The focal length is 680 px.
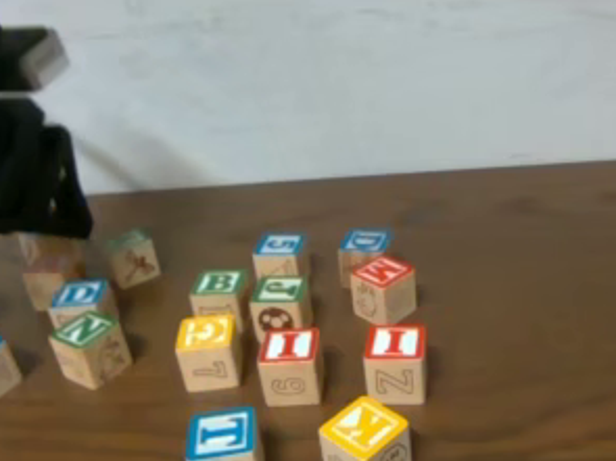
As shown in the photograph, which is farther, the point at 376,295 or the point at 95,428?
the point at 376,295

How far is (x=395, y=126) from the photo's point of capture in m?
0.608

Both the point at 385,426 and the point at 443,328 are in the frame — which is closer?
the point at 385,426

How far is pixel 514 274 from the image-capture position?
44.8 centimetres

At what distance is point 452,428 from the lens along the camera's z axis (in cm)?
33.1

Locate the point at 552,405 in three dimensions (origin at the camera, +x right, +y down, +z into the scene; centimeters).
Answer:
(12.6, 9.1, 33.3)

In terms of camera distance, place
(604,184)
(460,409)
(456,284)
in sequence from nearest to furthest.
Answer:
1. (460,409)
2. (456,284)
3. (604,184)

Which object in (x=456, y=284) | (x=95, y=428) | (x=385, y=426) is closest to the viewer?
(x=385, y=426)

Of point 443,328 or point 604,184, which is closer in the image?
point 443,328

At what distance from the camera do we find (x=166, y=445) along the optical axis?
351 mm

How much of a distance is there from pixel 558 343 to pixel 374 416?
0.454 ft

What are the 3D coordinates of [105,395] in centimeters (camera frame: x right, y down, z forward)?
(-11.4, 9.4, 39.3)

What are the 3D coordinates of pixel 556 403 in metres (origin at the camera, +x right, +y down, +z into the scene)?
(0.129, 0.090, 0.335)

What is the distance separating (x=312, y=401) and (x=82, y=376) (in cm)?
13.6

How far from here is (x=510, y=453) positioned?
309 mm

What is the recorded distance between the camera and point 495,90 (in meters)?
0.584

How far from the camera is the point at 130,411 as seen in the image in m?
0.377

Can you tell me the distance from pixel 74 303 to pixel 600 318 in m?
0.320

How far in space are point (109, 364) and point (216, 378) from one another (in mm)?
66

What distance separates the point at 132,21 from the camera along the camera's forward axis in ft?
1.938

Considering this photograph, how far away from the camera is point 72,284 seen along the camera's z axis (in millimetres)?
443

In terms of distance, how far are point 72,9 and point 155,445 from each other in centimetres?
39.5

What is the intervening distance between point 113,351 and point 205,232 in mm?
180
